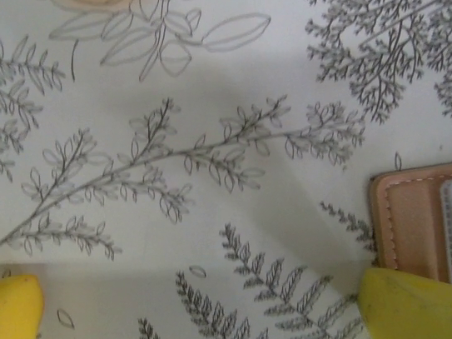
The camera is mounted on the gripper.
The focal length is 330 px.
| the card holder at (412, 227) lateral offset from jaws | 61 mm right |
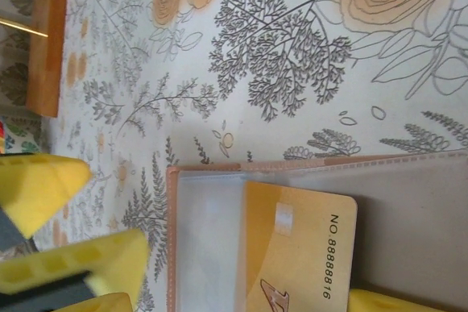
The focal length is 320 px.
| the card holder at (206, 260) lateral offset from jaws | 13 mm left |
